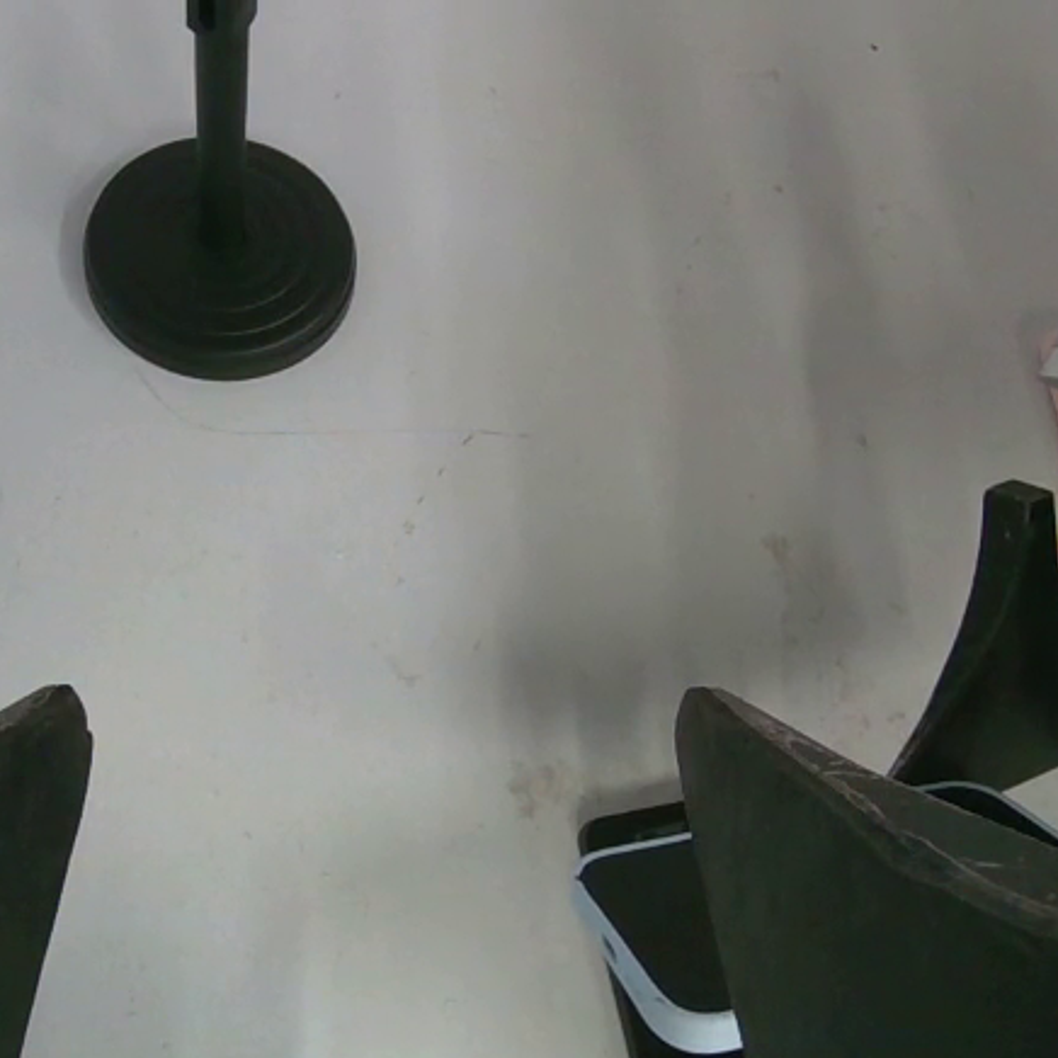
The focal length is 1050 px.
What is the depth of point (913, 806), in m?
0.10
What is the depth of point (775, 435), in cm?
45.5
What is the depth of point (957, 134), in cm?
52.9
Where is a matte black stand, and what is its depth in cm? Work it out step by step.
Position in the image: (219, 231)
Edge pixels: (86, 247), (294, 161)
Size in the image = sqrt((294 - 86)^2 + (247 - 161)^2) = 225 px
Real size ≈ 9.6 cm
Distance from the camera = focal length * real size / size in the image = 1050 * 9.6 / 225 = 44.8 cm
